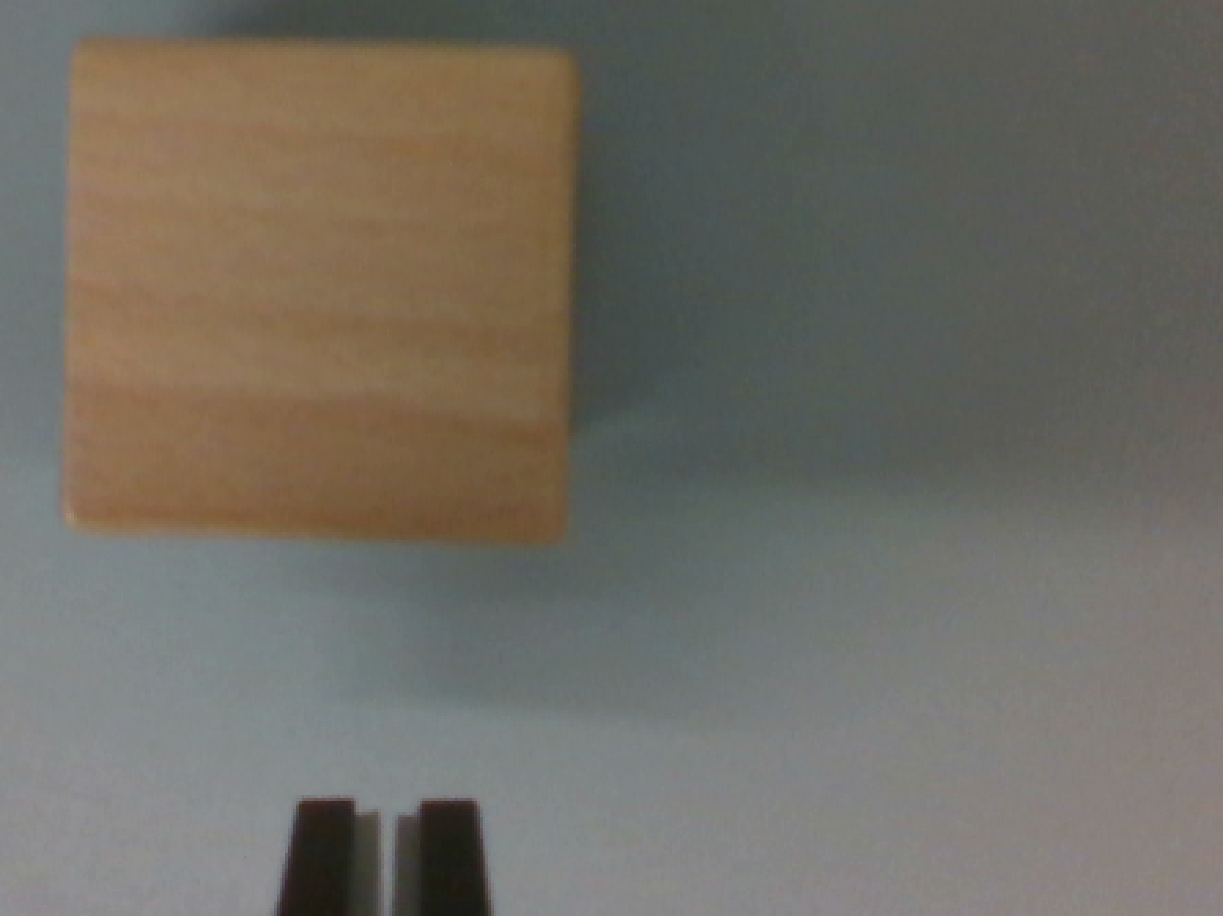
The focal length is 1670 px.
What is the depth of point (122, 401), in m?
0.15
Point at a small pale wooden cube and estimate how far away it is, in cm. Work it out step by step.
Position in the image: (316, 231)
Endpoints: (70, 283), (569, 296)
Apparent size = √((569 - 70)² + (296 - 283)²) = 499 px
Actual size ≈ 4.4 cm
Depth = focal length · actual size / apparent size = 1670 · 4.4 / 499 = 14.7 cm
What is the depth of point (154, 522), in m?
0.15
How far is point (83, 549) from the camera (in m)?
0.19
